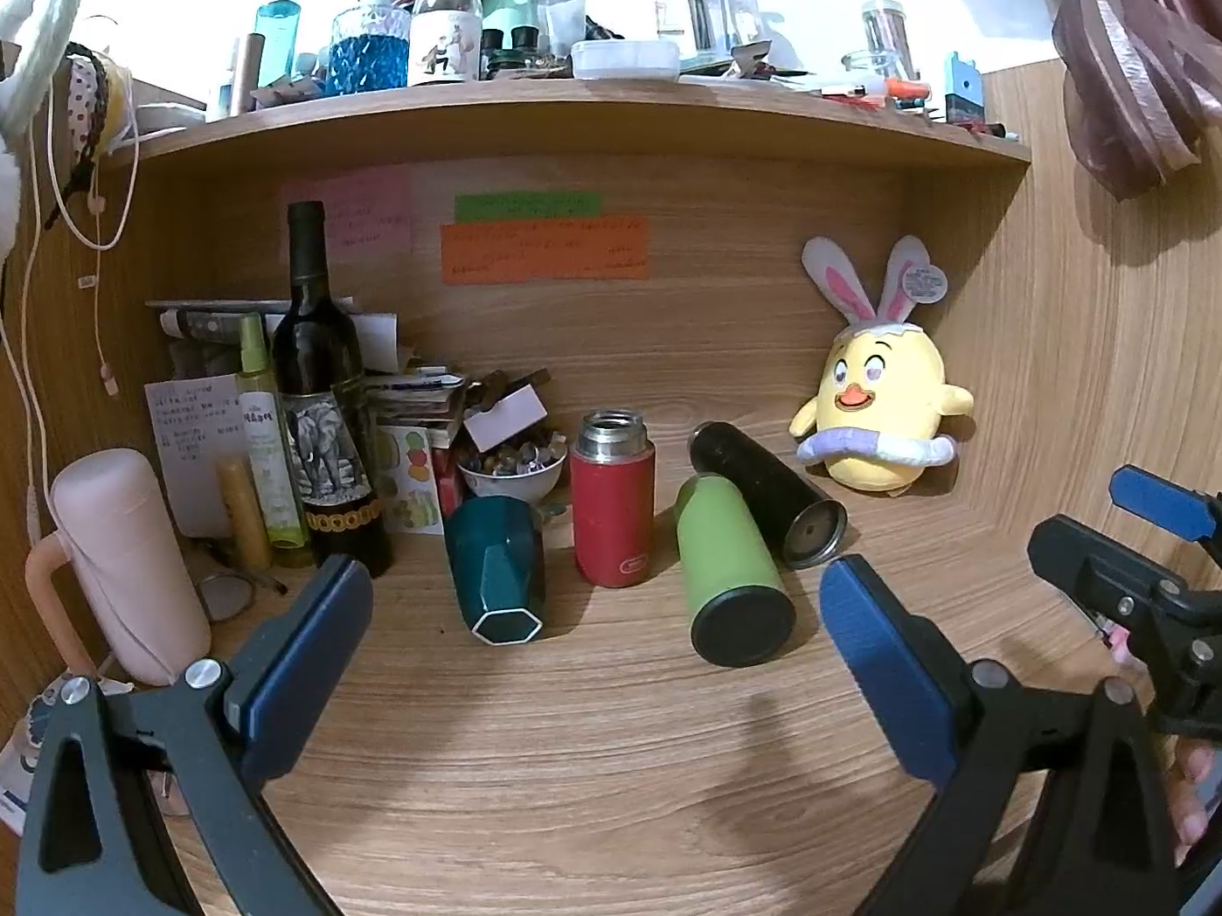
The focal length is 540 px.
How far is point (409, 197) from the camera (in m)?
0.490
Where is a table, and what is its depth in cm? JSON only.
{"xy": [597, 787], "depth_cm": 22.5}
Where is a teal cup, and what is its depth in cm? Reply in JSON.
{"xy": [498, 577], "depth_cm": 33.0}
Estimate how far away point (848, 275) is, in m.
0.536
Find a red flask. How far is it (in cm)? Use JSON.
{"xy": [612, 507], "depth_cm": 37.5}
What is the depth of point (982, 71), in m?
0.350
